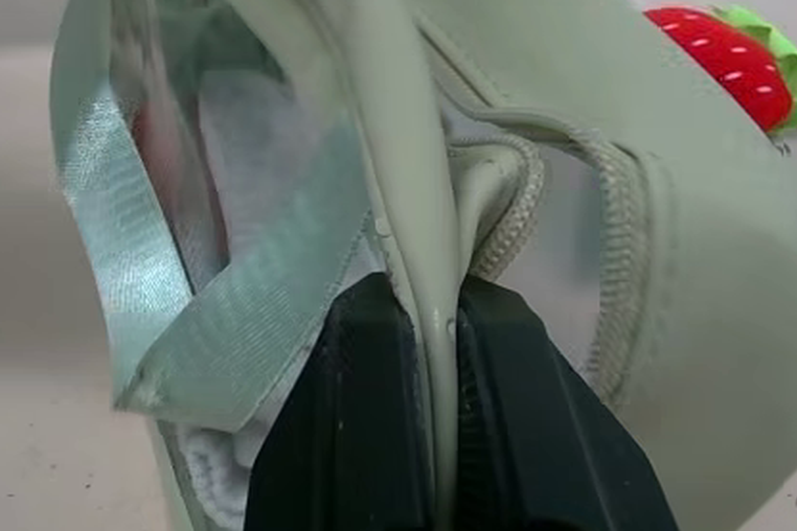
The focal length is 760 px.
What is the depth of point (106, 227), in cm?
19.4
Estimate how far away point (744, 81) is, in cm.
36.9
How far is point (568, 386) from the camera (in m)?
0.071
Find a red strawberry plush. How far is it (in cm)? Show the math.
Pixel: (740, 62)
Edges: (682, 8), (790, 112)
Apparent size = √((790 - 682)² + (112 - 8)²) = 150 px
Real size ≈ 7.6 cm
Distance = focal length × real size / apparent size = 760 × 7.6 / 150 = 38.5 cm
